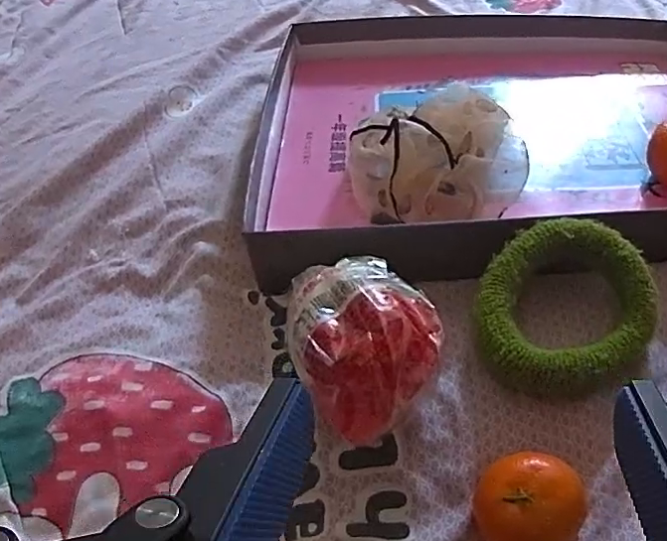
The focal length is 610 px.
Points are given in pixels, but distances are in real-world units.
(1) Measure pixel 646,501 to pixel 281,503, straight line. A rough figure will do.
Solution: 0.06 m
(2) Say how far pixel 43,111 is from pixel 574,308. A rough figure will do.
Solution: 0.40 m
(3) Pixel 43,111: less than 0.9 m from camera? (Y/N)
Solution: Y
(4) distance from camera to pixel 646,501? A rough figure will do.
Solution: 0.09 m
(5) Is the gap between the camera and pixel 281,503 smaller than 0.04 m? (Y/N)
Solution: N
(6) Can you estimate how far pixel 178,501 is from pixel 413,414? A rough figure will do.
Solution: 0.16 m
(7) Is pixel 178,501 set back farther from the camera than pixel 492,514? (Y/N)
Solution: N
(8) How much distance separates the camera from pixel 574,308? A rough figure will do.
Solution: 0.25 m
